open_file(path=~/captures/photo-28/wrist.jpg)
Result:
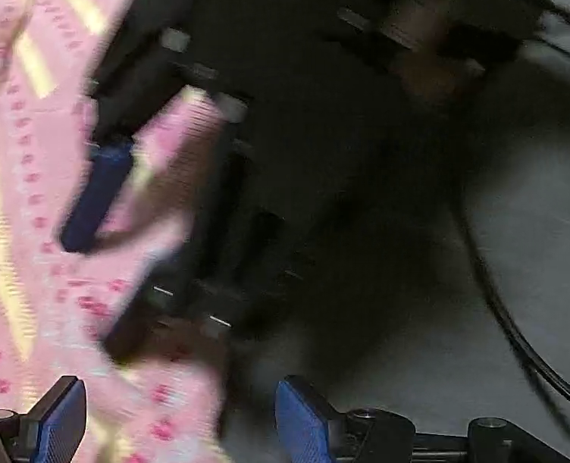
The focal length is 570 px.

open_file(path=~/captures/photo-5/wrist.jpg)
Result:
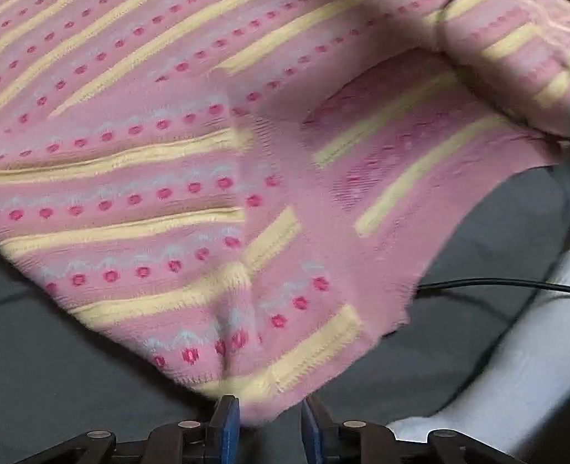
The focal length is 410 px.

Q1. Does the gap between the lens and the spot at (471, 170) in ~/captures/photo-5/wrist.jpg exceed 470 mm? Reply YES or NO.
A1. NO

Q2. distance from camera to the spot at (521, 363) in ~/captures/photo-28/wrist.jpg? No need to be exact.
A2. 203 mm

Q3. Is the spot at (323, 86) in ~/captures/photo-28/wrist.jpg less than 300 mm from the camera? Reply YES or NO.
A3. YES

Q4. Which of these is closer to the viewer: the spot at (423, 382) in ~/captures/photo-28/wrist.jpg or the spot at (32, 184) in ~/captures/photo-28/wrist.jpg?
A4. the spot at (423, 382) in ~/captures/photo-28/wrist.jpg

